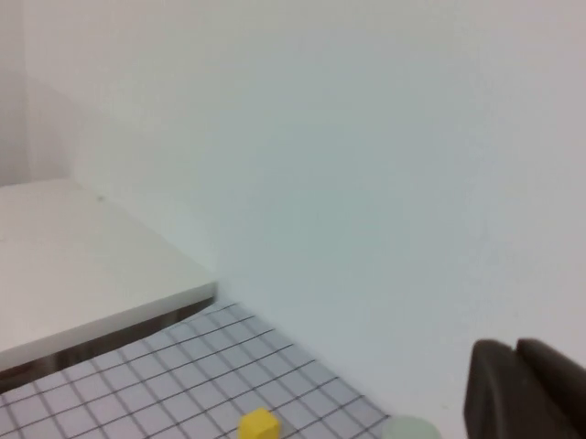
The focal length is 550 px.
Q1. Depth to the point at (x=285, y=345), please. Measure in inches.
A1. 33.2in

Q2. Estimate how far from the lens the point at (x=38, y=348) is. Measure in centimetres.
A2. 80.1cm

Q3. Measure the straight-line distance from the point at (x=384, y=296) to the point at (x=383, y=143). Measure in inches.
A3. 7.6in

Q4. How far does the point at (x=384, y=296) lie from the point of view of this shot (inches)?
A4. 27.2in

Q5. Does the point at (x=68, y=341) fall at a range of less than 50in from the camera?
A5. Yes

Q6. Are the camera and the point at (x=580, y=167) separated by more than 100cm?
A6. No

